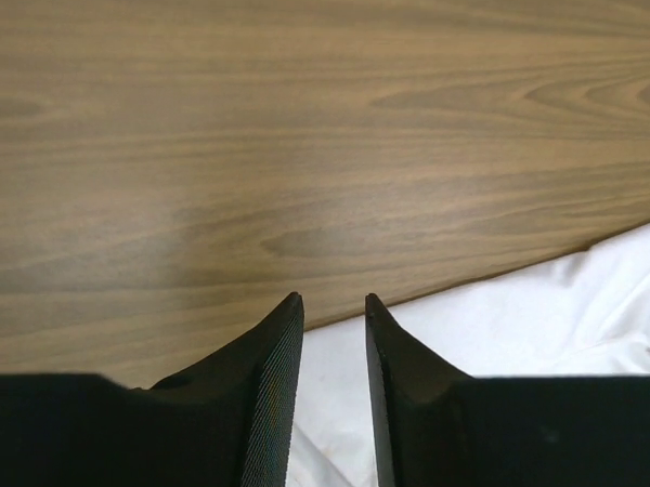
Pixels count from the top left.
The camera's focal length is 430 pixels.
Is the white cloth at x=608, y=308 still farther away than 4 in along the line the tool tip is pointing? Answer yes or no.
no
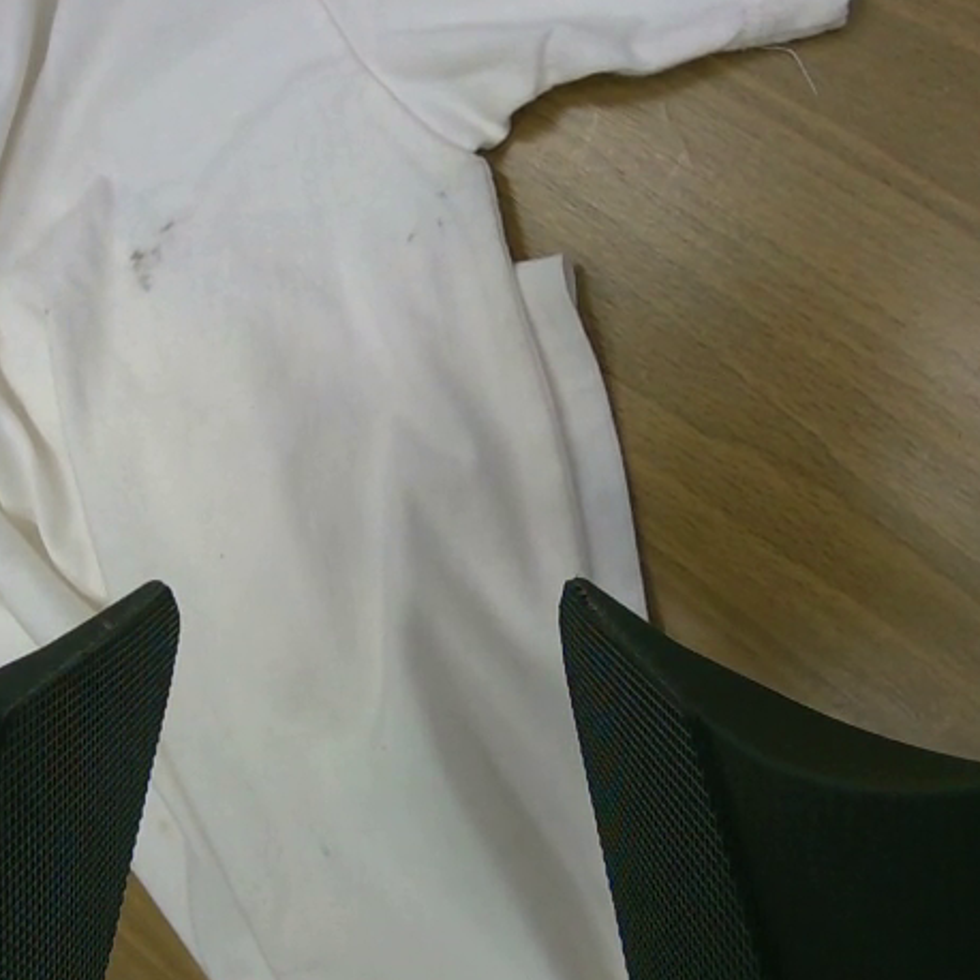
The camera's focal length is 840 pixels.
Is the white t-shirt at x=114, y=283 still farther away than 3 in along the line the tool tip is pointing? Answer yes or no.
yes
